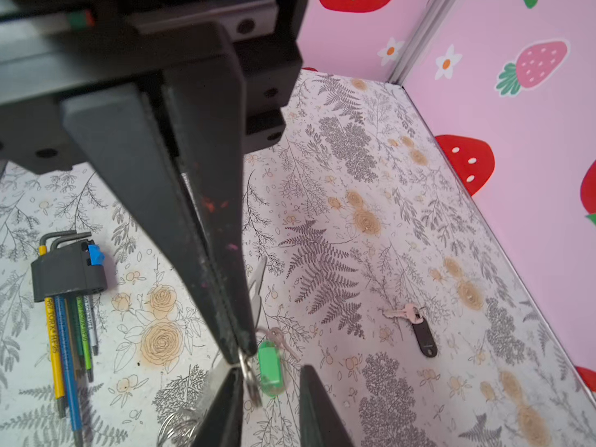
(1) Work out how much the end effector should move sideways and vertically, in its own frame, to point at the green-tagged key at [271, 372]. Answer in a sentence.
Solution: The gripper should go 0.3 cm to the right and 16.1 cm down.
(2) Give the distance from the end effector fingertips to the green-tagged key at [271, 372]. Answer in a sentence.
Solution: That's about 20.4 cm.
